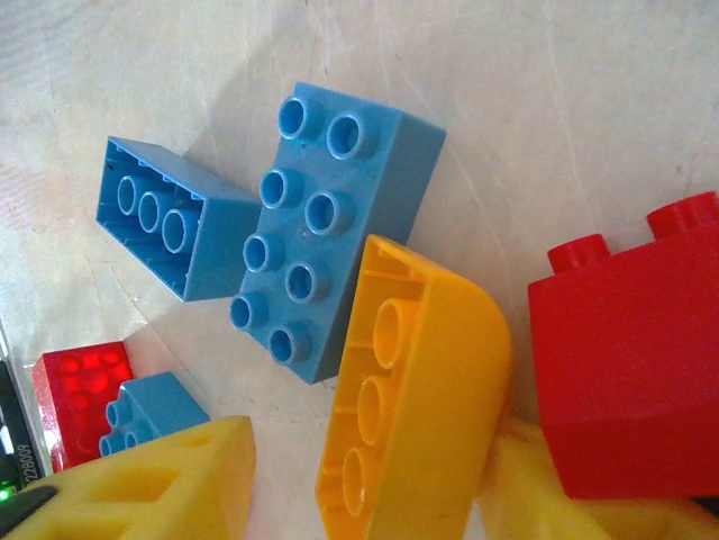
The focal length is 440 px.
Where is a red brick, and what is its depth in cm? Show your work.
Pixel: (629, 372)
Edges: (623, 252), (623, 497)
Size in pixels = 497 - 252 = 245 px
True size ≈ 3.3 cm
Depth = focal length × true size / size in pixels = 440 × 3.3 / 245 = 5.9 cm
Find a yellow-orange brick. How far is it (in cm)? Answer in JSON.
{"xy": [416, 406], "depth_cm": 7.2}
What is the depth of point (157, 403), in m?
0.159
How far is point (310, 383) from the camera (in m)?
0.101
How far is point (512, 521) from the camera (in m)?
0.070
